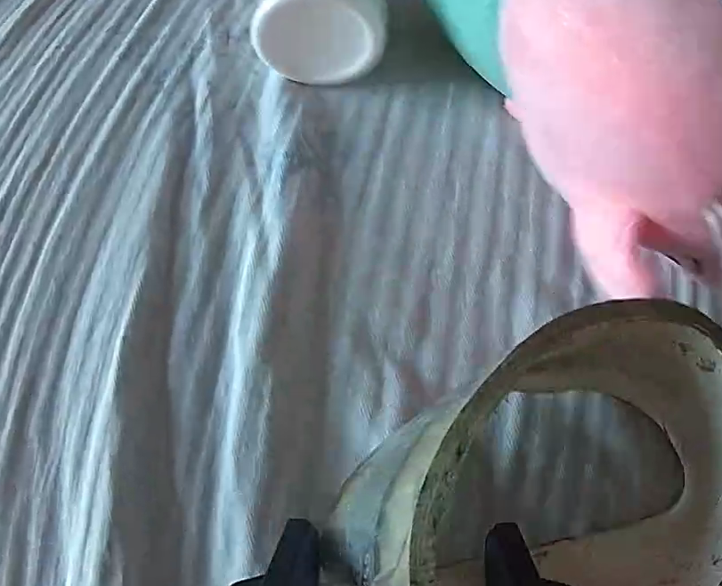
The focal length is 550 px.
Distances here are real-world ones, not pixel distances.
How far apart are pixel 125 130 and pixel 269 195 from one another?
0.220 feet

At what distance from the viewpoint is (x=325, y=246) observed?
0.536 feet

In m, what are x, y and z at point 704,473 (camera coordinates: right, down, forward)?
(0.093, 0.045, 0.120)

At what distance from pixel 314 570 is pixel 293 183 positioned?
0.383 feet

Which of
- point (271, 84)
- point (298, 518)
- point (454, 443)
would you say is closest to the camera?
point (454, 443)

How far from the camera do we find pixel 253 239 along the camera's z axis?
164 mm

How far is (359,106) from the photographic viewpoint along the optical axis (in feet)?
0.626

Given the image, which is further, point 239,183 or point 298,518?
point 239,183

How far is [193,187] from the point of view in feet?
0.567

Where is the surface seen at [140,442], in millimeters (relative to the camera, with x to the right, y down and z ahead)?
(-60, 38, 135)

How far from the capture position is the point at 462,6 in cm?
13.8

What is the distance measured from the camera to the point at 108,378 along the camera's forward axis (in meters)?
0.141

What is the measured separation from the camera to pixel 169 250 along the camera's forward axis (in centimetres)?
16.1

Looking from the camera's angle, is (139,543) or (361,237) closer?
(139,543)

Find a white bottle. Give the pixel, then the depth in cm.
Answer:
(322, 19), 16.4 cm

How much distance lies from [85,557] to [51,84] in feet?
0.625

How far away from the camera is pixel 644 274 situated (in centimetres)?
11.6

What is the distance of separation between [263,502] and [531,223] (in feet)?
0.389
